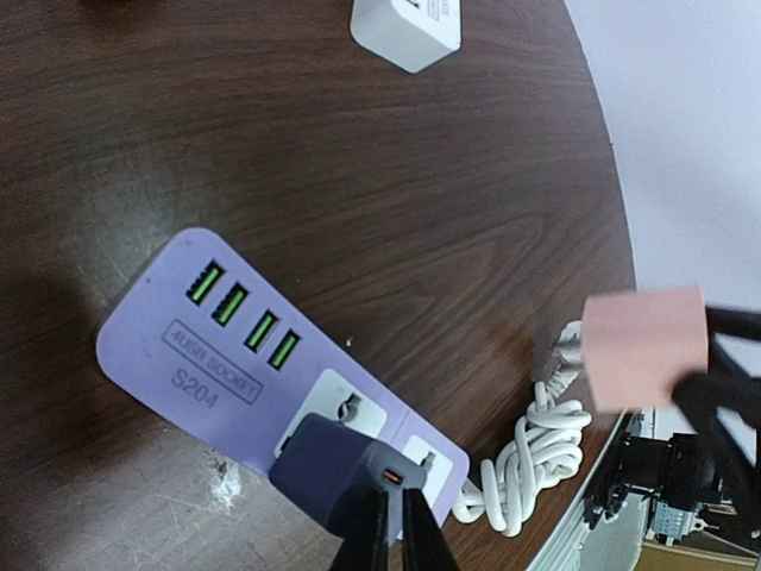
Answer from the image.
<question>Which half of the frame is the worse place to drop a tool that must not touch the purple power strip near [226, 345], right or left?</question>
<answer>left</answer>
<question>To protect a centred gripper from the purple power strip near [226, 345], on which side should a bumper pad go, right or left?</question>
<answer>left</answer>
